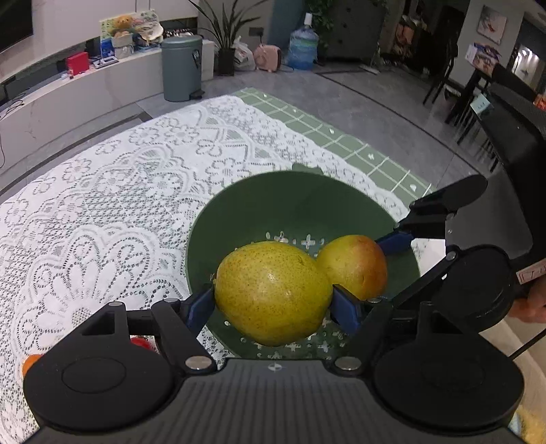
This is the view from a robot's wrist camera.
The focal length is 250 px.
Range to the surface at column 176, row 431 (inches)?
1.4 in
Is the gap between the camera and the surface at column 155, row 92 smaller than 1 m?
no
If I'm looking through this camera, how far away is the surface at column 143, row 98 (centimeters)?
134.1 cm
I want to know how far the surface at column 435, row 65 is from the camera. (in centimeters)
330.4 cm
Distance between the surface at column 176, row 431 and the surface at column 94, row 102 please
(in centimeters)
169.0 cm
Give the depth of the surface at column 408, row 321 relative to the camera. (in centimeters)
8.9 cm
